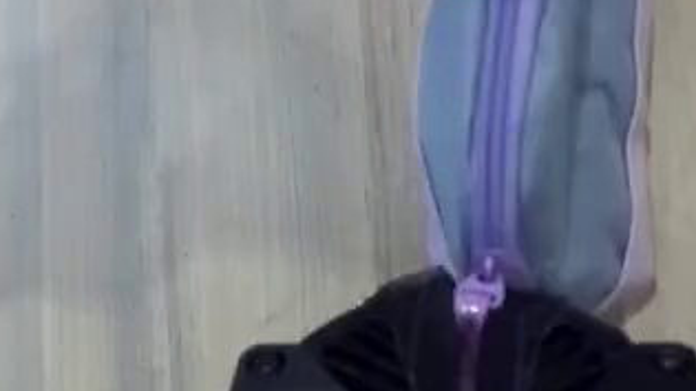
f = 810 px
**Question:** Would you say pixel 272,102 lies more than 800 millimetres from where the camera is?
**Answer:** No.

**Question:** I need the actual distance from pixel 310,186 to pixel 272,102, not the on-screen one. [millimetres]
**Answer:** Around 39 millimetres.

**Question:** What's the distance from my viewpoint to pixel 310,186? [millimetres]
**Answer:** Around 334 millimetres.

**Question:** Camera distance of pixel 85,332? [millimetres]
**Answer:** Around 353 millimetres.

**Question:** Looking at this photo, what's the depth of pixel 67,191? [millimetres]
**Answer:** Around 366 millimetres.

